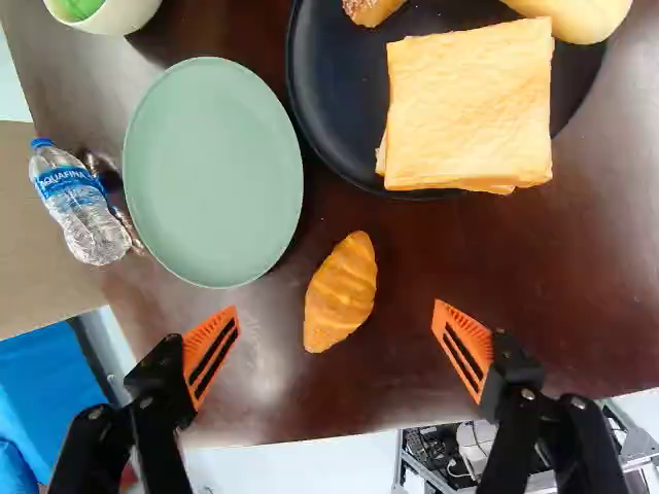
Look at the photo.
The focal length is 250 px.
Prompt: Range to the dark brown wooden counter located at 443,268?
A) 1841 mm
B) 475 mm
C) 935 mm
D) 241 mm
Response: D) 241 mm

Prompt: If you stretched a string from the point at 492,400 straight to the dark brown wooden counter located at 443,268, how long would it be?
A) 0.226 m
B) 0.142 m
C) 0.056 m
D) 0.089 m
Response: B) 0.142 m

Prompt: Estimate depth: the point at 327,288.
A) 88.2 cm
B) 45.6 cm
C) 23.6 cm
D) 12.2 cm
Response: C) 23.6 cm

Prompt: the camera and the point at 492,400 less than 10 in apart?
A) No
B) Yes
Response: B) Yes

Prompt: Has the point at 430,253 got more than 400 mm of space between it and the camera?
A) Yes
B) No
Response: B) No

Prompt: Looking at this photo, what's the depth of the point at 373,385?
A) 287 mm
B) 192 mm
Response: A) 287 mm

